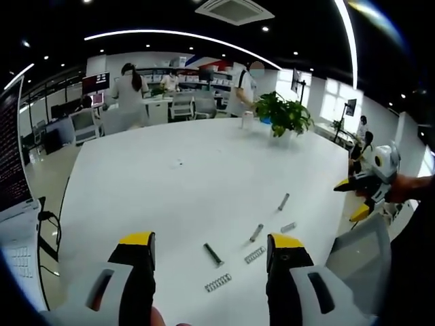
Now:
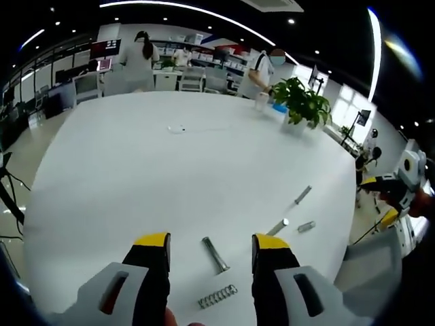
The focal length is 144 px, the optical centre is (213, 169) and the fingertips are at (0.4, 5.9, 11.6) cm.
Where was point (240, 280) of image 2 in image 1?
[234, 270]
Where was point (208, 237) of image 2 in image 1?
[207, 243]
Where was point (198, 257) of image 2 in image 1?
[201, 258]
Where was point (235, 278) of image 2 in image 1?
[230, 269]
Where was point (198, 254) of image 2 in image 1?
[200, 256]
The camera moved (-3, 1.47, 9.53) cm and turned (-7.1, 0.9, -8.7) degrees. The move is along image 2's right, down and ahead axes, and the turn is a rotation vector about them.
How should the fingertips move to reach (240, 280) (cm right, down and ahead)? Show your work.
Match in image 1: (234, 270)
Lens distortion: noticeable, but triangulation still works here
Without the rotation = (234, 270) rotated by (7.1, -0.9, 8.7) degrees = (217, 247)
Shift in y = 247 - 280 = -33 px
Pixels from centre = 247 - 169 = 78 px
Depth = (focal length * move down - pixels from centre * move ahead) / shift = (144 * 1.47 - 78 * 9.53) / (-33) = (211.68 - 743.34) / (-33) = -531.66 / (-33) = 16.1 cm
Right of the camera: about 3.9 cm
Down from the camera: about 16.1 cm
Offset = (right, down, depth) - fingertips = (3.9, 16.1, 16.1) - (0.4, 5.9, 11.6) = (3.5, 10.2, 4.5) cm
Between the fingers? no
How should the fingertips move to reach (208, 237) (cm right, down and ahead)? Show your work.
Match in image 1: (207, 243)
Lens distortion: too large to triangulate
Depth: about 19.7 cm
Right of the camera: about -0.8 cm
Down from the camera: about 10.1 cm
Offset = (right, down, depth) - fingertips = (-0.8, 10.1, 19.7) - (0.4, 5.9, 11.6) = (-1.2, 4.2, 8.1) cm
Between the fingers? no
